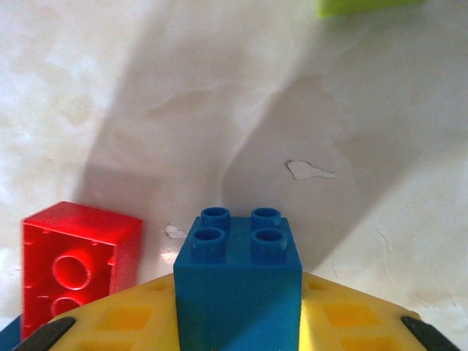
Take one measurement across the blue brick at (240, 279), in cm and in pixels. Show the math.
Real size: about 3.1 cm
Endpoints: (175, 279), (300, 279)
Size in the image = 300 - 175 = 125 px
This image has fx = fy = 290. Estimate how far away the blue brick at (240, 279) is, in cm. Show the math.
Depth = focal length * real size / size in the image = 290 * 3.1 / 125 = 7.2 cm
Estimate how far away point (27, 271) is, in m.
0.093
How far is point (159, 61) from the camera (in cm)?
9.4
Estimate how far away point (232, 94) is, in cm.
9.4
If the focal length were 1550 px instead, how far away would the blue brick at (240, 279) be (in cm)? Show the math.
Depth = focal length * real size / size in the image = 1550 * 3.1 / 125 = 38.4 cm
